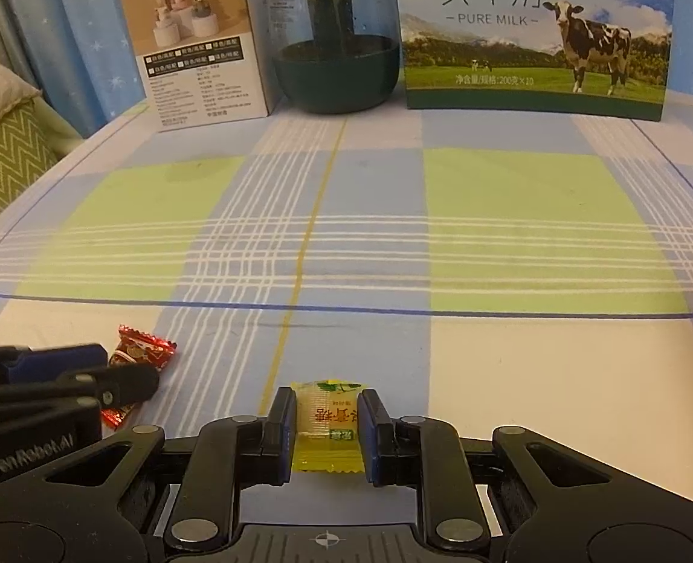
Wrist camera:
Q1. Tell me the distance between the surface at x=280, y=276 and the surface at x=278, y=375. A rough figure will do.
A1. 7cm

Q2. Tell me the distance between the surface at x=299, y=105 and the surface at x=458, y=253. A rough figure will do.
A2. 26cm

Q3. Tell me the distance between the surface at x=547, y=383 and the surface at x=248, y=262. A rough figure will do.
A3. 17cm

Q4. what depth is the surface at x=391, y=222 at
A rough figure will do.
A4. 27cm

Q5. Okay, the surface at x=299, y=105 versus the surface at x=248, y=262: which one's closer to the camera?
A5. The surface at x=248, y=262

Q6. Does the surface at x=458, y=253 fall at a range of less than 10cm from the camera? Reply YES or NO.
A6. NO

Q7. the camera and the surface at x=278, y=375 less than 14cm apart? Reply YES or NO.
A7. NO

